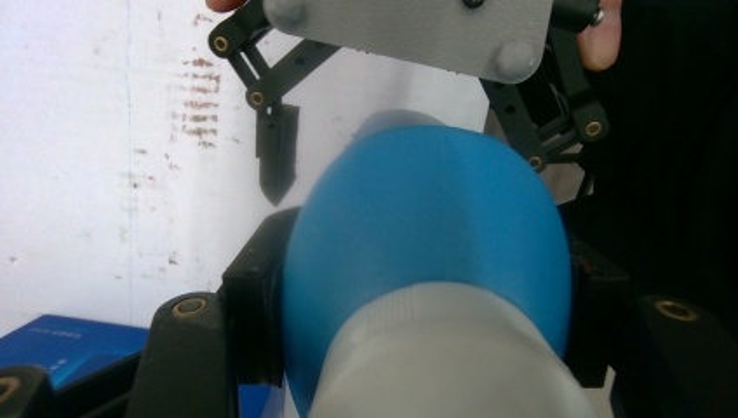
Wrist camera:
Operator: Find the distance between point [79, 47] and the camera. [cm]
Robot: 31.1 cm
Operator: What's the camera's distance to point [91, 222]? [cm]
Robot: 34.8 cm
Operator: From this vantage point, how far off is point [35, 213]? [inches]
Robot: 13.7 in
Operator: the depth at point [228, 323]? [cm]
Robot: 7.2 cm
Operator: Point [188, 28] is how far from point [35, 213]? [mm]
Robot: 225 mm
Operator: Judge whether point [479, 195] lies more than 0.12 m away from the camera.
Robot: no
